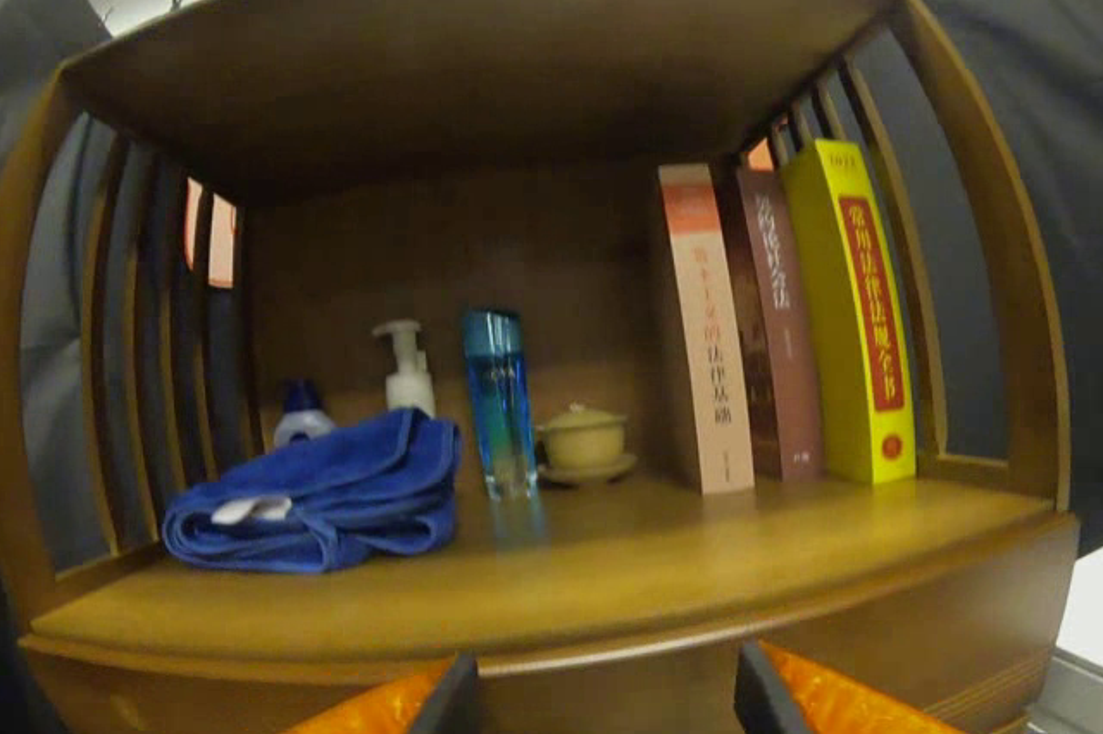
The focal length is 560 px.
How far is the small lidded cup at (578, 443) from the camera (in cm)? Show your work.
Real size ≈ 7.3 cm
Edge pixels: (539, 450), (624, 437)
Size in the image = √((624 − 539)² + (450 − 437)²) = 86 px
Depth = focal length × real size ÷ size in the image = 560 × 7.3 ÷ 86 = 47.5 cm
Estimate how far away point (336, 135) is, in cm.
37.9
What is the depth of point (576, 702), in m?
0.17
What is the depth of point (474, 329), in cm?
46.6
